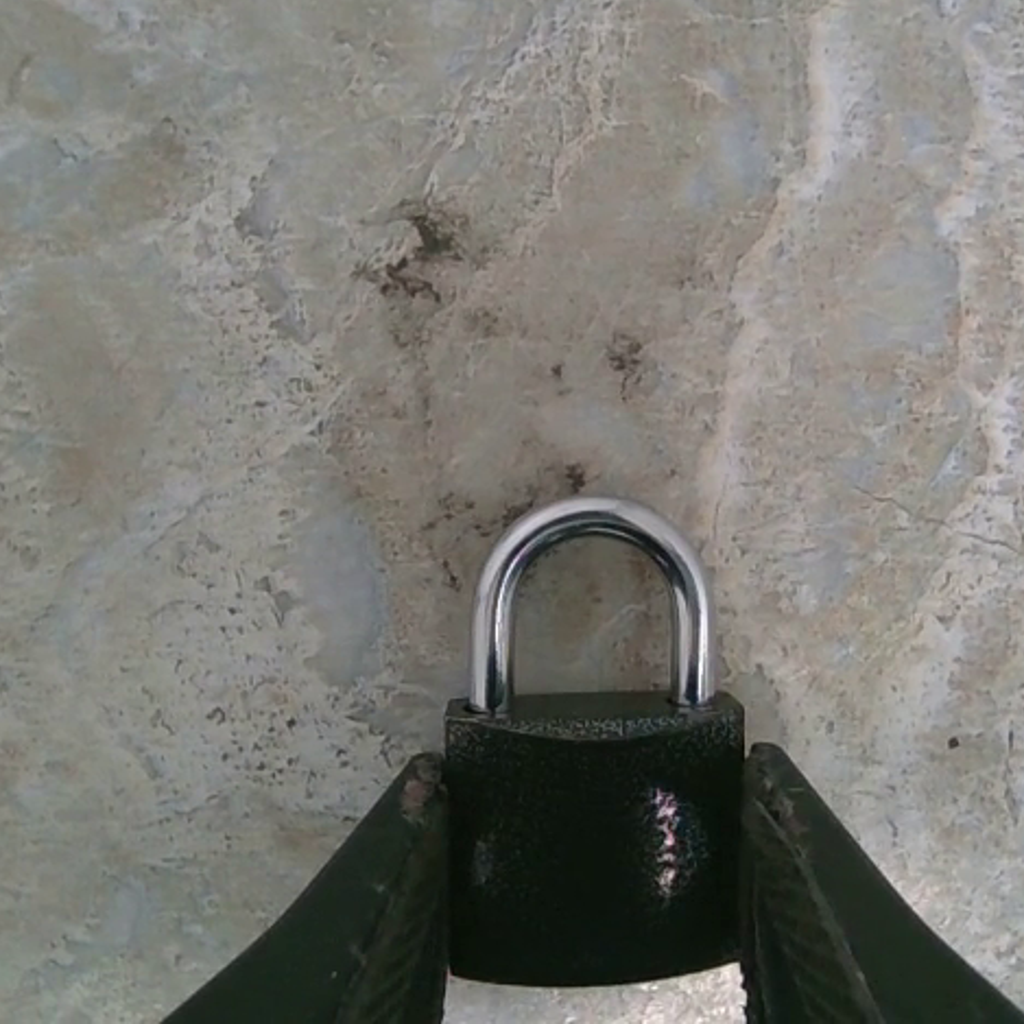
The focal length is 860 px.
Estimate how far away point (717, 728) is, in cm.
8.9
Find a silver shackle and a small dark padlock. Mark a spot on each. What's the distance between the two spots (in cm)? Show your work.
Silver shackle: pixel (588, 516), depth ≈ 9.3 cm
Small dark padlock: pixel (592, 800), depth ≈ 8.6 cm
Offset across the image ≈ 2.9 cm
Depth offset = 9.3 − 8.6 = 0.7 cm
Total distance = √(offset across the image² + depth offset²) = √(2.9² + 0.7²) = 3.0 cm
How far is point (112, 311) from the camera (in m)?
0.09
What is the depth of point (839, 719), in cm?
10.1
